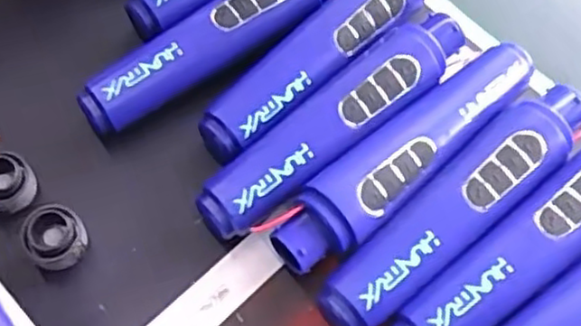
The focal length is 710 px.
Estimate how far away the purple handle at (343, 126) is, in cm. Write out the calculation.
Opposite edges: (204, 222), (456, 24)
True size ≈ 17.2 cm
Apparent size = √((456 - 204)² + (222 - 24)²) = 320 px
Distance = focal length × true size / apparent size = 710 × 17.2 / 320 = 38.2 cm
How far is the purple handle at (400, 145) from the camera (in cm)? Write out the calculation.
Opposite edges: (281, 258), (527, 52)
True size ≈ 16.8 cm
Apparent size = √((527 - 281)² + (258 - 52)²) = 321 px
Distance = focal length × true size / apparent size = 710 × 16.8 / 321 = 37.2 cm
